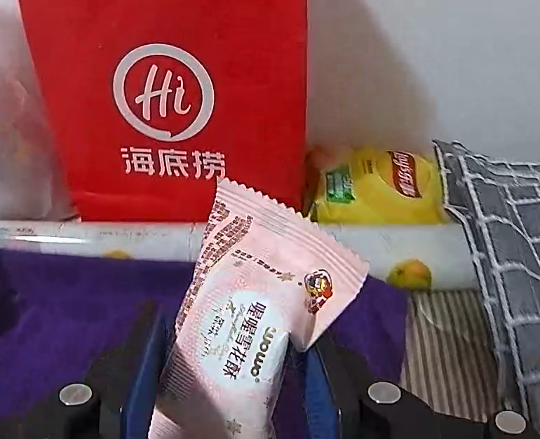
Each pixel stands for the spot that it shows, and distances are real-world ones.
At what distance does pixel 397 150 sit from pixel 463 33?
0.151 metres

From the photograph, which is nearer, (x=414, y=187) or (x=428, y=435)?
(x=428, y=435)

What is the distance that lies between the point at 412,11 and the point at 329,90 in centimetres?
11.9

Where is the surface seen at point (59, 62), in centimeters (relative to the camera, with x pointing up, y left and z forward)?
(12.9, 17.1, 30.6)

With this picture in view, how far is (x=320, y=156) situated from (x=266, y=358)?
1.195ft

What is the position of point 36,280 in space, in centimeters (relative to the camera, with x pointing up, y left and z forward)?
(-5.7, 20.9, 34.5)

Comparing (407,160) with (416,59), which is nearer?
(416,59)

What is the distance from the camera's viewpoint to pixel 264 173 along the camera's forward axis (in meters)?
0.359

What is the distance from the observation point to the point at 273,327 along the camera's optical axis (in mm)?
95

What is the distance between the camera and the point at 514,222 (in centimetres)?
33.6

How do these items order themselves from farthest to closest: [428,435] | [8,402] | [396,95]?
[396,95] > [8,402] > [428,435]

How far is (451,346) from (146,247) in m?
0.267

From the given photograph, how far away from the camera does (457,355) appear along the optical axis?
1.033ft

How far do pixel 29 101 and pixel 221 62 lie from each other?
23.6 cm

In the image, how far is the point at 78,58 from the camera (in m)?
0.304

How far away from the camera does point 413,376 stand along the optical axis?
0.993 ft

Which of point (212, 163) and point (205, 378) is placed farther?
point (212, 163)

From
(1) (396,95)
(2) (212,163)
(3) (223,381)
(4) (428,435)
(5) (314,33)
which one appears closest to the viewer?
(4) (428,435)

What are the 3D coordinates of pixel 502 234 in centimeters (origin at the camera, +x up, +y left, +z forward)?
(-1.3, -18.4, 30.5)

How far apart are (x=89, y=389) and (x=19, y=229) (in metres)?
0.341

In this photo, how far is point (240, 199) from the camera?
0.121 meters

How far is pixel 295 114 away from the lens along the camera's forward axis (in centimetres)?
32.1

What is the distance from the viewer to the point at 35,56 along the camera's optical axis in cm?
30.3
